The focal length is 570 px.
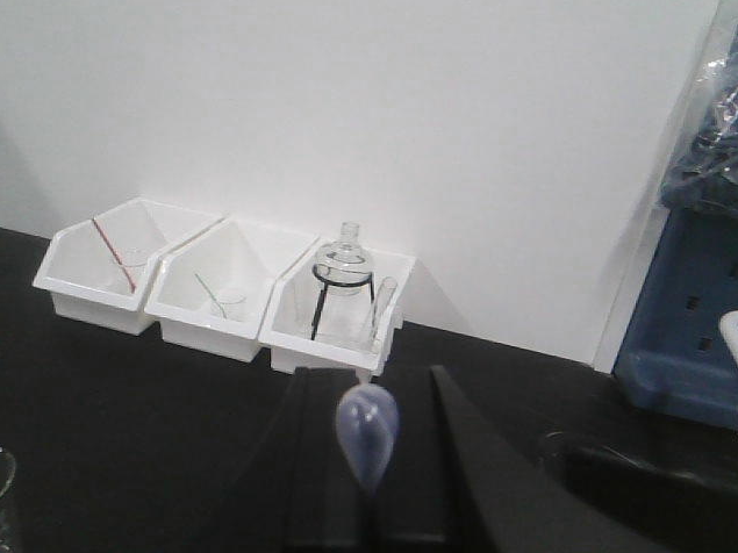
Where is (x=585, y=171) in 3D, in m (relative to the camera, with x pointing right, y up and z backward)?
(0.284, 0.138, -0.754)

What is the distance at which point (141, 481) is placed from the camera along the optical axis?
562 millimetres

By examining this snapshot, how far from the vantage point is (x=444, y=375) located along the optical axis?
117 millimetres

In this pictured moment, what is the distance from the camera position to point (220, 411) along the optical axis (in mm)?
662

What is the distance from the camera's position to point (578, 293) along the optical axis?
818mm

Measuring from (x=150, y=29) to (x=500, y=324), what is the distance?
26.29 inches

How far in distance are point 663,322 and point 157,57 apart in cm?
79.8

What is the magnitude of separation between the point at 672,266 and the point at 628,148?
0.532ft

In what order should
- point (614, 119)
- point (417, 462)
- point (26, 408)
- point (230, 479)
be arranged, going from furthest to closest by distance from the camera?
point (614, 119), point (26, 408), point (230, 479), point (417, 462)

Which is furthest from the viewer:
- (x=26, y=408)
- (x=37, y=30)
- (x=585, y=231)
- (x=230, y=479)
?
(x=37, y=30)

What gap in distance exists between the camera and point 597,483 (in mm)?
635

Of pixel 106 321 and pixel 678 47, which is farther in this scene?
pixel 106 321

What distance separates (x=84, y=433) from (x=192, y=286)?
249mm

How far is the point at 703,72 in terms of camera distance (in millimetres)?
663

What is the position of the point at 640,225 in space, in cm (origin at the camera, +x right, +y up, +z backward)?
(35.8, 6.7, -76.2)

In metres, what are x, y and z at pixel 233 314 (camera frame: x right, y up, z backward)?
(-0.180, -0.050, -0.765)

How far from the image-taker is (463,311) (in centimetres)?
87.5

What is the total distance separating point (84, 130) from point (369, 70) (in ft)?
1.56

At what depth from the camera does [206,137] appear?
0.86 metres

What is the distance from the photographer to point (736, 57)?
64.4 cm

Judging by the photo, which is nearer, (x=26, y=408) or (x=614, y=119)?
(x=26, y=408)

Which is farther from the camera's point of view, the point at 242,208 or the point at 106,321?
the point at 242,208

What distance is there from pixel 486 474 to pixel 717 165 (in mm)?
681
